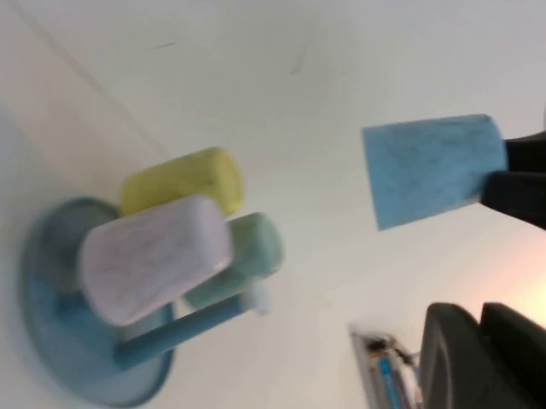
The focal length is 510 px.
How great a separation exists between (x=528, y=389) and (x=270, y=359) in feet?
2.173

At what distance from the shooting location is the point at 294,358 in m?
0.800

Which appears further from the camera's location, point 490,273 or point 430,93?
point 490,273

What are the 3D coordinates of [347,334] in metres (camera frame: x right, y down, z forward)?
(0.166, 0.263, 1.102)

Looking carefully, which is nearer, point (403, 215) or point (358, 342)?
point (403, 215)

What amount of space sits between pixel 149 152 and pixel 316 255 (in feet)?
1.208

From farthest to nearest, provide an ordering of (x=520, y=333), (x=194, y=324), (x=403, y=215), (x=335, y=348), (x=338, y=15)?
1. (x=335, y=348)
2. (x=338, y=15)
3. (x=194, y=324)
4. (x=403, y=215)
5. (x=520, y=333)

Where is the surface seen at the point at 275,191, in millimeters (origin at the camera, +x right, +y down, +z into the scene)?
(8, -30, 761)

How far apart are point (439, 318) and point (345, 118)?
595mm

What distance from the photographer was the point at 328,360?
36.70 inches

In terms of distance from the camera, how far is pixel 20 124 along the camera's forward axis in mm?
470

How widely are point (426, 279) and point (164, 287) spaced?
727mm

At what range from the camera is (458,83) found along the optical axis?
65.9 centimetres

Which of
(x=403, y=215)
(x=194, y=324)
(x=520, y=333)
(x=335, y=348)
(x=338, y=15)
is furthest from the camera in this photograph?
(x=335, y=348)

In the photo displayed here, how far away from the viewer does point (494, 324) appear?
100mm

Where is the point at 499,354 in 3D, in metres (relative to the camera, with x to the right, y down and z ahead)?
(0.040, 0.025, 0.090)

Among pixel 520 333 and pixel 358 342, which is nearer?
pixel 520 333

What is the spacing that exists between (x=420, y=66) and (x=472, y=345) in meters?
0.596

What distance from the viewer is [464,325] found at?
3.85 inches

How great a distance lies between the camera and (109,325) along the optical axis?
1.475ft

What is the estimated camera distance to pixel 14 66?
49.1 cm

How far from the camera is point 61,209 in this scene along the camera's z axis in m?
0.466

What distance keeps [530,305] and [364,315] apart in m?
0.368
